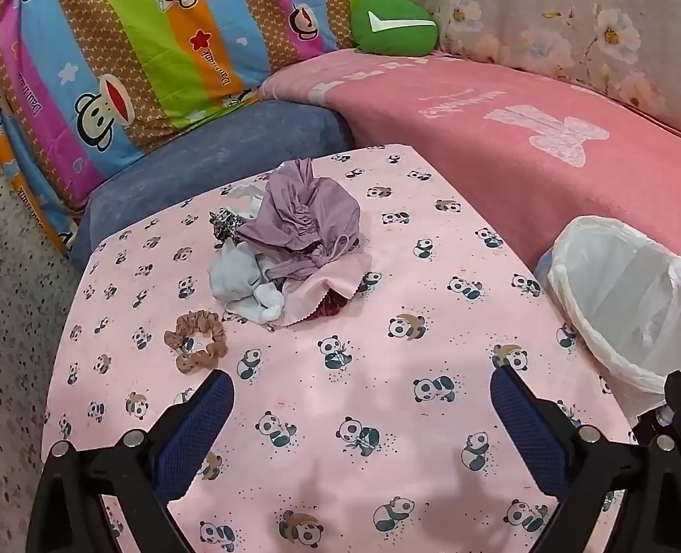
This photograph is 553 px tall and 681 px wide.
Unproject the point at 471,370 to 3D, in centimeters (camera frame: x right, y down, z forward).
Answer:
(11.3, 8.2, 24.7)

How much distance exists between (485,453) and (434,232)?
0.257 m

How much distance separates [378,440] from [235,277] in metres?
0.205

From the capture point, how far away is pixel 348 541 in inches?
6.66

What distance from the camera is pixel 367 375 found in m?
0.261

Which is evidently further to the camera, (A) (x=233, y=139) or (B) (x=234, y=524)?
(A) (x=233, y=139)

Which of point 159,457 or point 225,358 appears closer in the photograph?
point 159,457

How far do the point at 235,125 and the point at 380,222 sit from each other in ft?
2.228

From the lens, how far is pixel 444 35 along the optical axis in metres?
0.930

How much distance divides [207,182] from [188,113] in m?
0.416

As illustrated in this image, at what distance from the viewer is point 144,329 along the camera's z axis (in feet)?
1.102

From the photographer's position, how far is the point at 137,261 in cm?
43.9

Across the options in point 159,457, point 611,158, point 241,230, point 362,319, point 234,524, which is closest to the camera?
point 159,457

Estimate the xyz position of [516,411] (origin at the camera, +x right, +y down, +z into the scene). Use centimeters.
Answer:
(5.7, 4.4, 8.4)

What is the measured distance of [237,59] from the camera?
80.6 centimetres

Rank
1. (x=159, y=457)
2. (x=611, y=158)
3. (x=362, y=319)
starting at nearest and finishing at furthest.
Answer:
1. (x=159, y=457)
2. (x=362, y=319)
3. (x=611, y=158)

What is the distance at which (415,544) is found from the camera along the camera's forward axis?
0.160 m

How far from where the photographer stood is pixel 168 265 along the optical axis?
0.411m

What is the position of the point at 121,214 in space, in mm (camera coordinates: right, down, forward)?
(-484, -137, 561)

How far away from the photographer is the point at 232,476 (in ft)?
0.699

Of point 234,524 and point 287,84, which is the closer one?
point 234,524

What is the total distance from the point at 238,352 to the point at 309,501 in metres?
0.160

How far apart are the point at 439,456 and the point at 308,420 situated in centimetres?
11.0
